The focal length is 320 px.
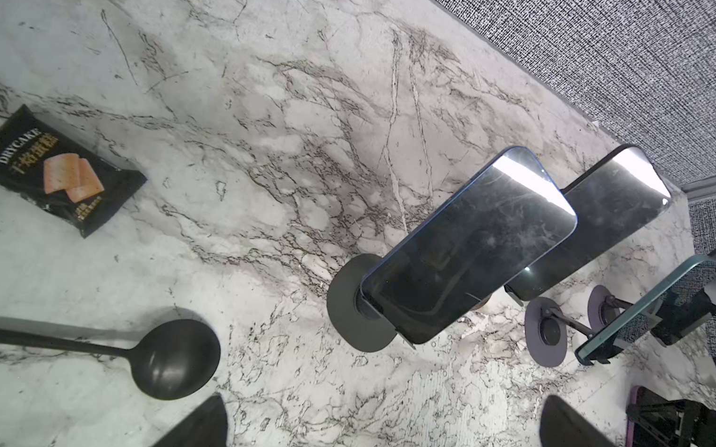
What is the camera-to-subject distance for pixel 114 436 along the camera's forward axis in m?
0.207

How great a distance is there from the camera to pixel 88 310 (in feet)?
0.705

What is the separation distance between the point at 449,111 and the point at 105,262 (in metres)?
0.369

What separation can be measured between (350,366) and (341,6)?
35.3 centimetres

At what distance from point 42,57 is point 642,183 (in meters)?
0.447

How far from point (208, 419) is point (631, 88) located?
0.718m

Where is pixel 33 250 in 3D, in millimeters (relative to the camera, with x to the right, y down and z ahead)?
(-201, 16, 211)

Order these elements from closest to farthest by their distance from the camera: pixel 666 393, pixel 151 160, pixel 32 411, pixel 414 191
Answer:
pixel 32 411
pixel 151 160
pixel 414 191
pixel 666 393

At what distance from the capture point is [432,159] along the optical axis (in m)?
0.368

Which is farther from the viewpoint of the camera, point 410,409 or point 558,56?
point 558,56

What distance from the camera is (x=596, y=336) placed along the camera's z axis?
305mm

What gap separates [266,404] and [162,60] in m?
0.268

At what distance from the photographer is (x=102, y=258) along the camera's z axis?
224 mm

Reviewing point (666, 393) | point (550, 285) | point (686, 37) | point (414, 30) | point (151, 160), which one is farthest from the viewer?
point (666, 393)

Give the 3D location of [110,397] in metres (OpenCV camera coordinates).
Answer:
(-0.157, 0.104, 0.210)

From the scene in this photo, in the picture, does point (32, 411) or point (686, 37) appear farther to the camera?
point (686, 37)

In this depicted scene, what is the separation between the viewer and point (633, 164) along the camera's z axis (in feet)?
0.760

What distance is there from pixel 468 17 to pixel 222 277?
0.475 metres

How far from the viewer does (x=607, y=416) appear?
0.406 m

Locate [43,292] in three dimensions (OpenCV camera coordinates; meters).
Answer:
(-0.194, 0.040, 0.208)

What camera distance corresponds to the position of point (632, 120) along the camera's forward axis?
57.0 cm

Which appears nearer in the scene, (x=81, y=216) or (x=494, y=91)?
(x=81, y=216)

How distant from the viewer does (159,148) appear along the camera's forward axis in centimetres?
25.3
